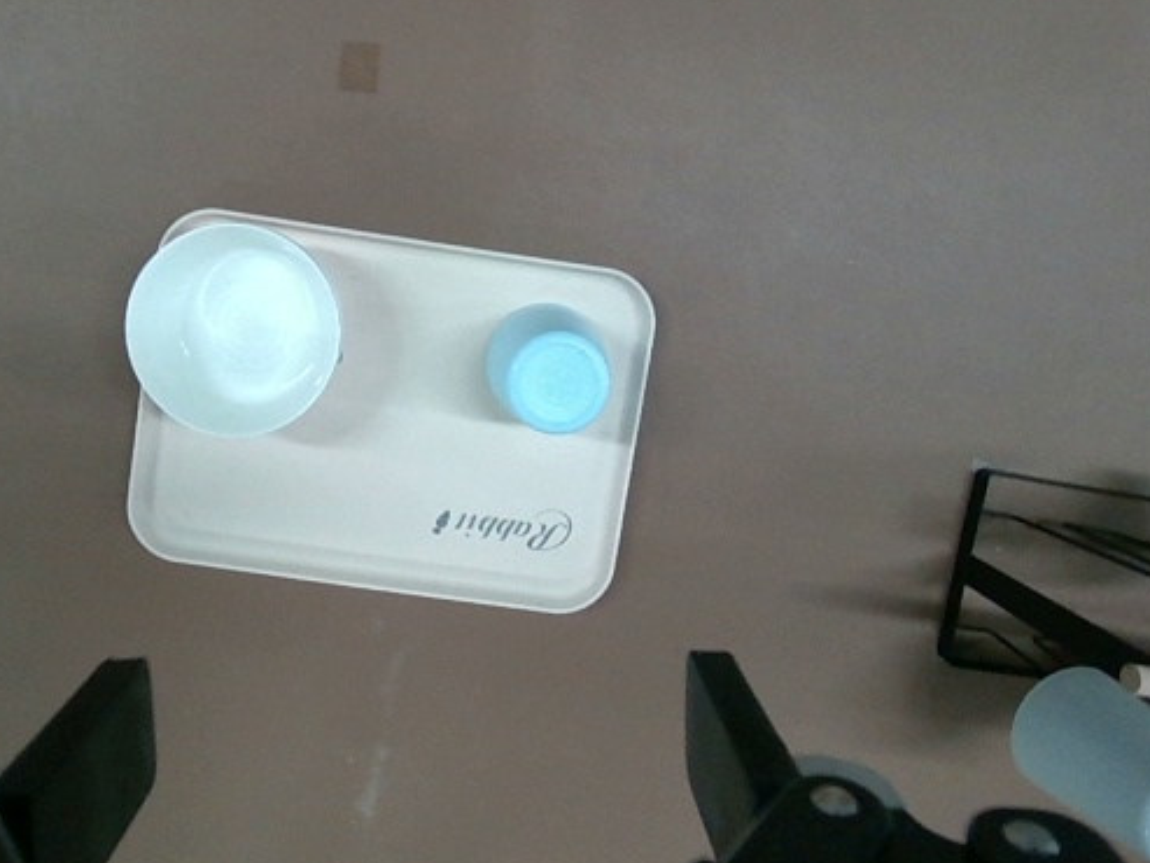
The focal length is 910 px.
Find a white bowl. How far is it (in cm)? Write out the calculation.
Pixel: (232, 309)
Endpoints: (127, 330), (339, 330)
Size in pixels = 339 - 127 = 212 px
Physical size ≈ 11.7 cm
Depth = focal length * physical size / size in pixels = 910 * 11.7 / 212 = 50.2 cm
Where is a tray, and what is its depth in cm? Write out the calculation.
Pixel: (409, 488)
Endpoints: (363, 587), (415, 241)
Size in pixels = sqrt((415 - 363)^2 + (587 - 241)^2) = 350 px
Physical size ≈ 22.1 cm
Depth = focal length * physical size / size in pixels = 910 * 22.1 / 350 = 57.5 cm
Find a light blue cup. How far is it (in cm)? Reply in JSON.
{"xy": [549, 376], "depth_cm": 48.1}
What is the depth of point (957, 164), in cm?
56.2
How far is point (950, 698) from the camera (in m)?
0.593
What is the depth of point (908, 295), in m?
0.569
